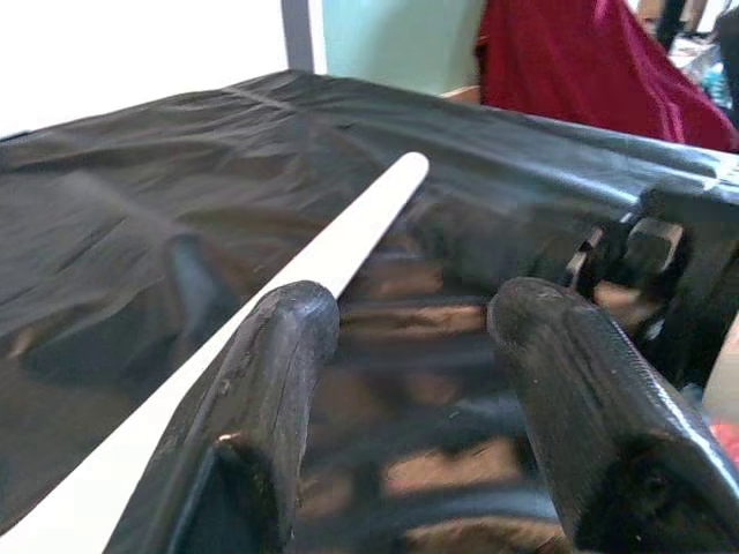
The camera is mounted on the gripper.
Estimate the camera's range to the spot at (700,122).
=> I'd say 83.5 cm.
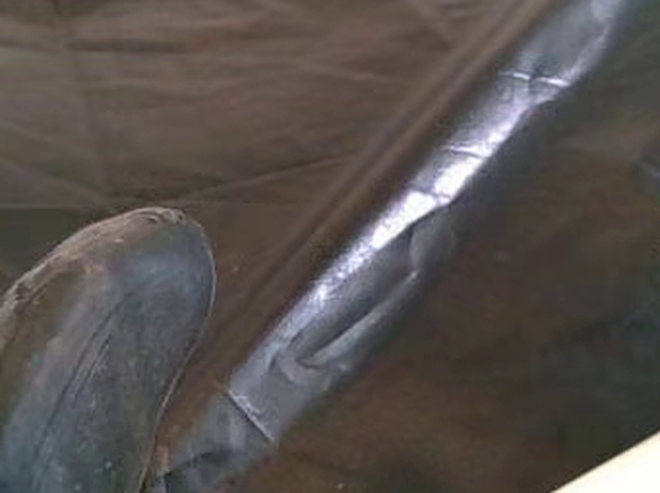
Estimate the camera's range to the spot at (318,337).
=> I'd say 23.1 cm.
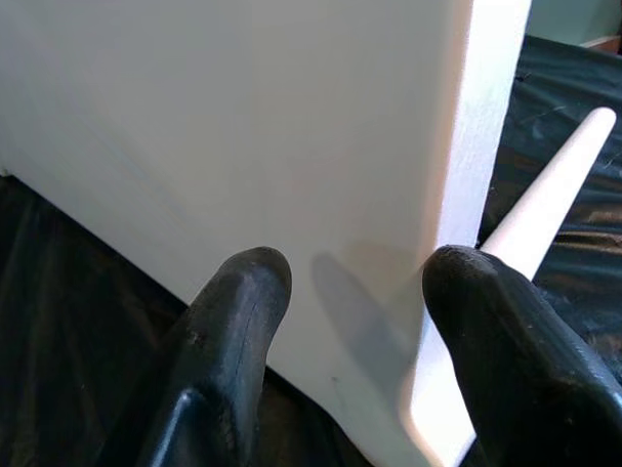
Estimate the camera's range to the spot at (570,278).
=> I'd say 26.9 cm.
